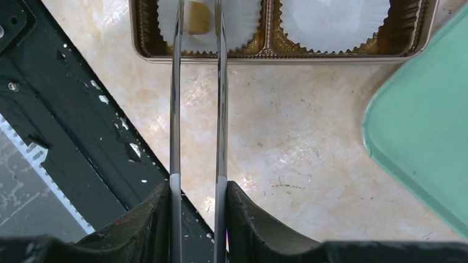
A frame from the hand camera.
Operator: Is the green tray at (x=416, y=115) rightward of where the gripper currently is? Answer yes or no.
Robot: Yes
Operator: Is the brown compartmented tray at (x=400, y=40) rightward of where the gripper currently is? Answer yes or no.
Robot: Yes
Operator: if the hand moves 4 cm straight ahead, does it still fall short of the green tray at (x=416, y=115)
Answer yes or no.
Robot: Yes
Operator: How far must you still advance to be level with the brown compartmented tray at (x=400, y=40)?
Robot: 9.3 cm
